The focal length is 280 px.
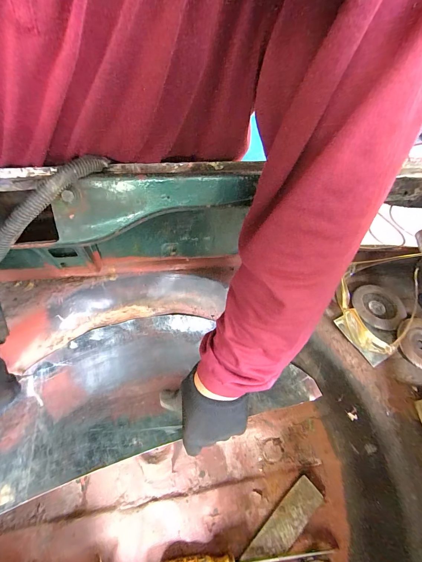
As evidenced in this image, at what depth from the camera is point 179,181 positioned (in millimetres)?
266

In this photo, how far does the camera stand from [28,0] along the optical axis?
14.3 centimetres

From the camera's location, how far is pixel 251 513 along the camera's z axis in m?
0.415

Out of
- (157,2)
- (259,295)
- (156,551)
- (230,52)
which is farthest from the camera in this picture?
(156,551)

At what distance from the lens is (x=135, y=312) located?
583mm

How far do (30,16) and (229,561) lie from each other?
1.833 ft

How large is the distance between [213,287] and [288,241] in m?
0.327

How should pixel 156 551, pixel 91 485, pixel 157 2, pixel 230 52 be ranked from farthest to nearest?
pixel 91 485 > pixel 156 551 > pixel 230 52 > pixel 157 2

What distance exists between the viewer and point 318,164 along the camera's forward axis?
6.81 inches

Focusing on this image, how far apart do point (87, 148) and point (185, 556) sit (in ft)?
1.628

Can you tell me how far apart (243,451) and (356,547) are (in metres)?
0.184

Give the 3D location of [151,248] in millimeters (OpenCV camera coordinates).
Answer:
(-92, -51, 428)

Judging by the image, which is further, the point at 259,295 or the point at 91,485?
the point at 91,485

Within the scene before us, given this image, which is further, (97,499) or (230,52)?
(97,499)

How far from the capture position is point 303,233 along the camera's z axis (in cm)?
20.6

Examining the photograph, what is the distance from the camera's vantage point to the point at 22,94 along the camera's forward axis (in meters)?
0.189

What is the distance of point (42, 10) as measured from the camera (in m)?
0.146

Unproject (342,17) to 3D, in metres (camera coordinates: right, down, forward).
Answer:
(0.060, -0.121, 0.128)

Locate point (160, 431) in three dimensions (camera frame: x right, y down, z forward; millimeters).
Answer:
(-73, 218, 404)

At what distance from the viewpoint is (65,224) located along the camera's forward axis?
26.0 cm

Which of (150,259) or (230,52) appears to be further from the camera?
(150,259)

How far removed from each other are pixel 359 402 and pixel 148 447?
1.017ft

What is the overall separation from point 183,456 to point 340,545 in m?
0.248
